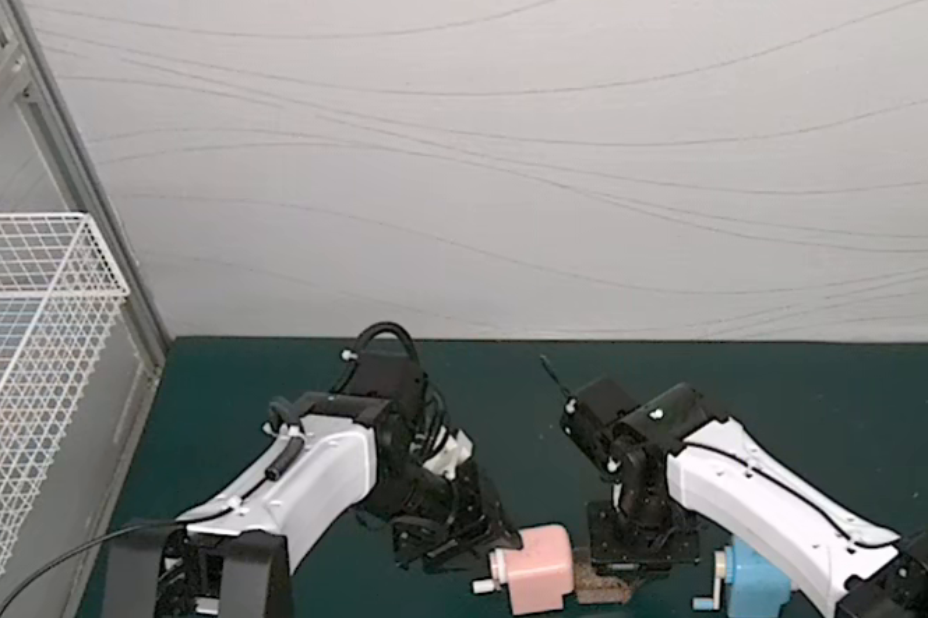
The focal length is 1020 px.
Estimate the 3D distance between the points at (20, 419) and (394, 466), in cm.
25.1
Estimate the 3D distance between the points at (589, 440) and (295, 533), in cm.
31.6
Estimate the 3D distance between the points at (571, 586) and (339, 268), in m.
0.486
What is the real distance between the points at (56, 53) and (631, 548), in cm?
71.9
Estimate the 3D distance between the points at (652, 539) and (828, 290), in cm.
49.2
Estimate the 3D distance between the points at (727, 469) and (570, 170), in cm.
49.8
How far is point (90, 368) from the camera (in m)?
0.768
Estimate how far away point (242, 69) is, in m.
0.992
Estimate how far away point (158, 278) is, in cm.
118.2
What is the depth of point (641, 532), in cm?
87.8
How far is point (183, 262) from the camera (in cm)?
116.9
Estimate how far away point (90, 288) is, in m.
0.775
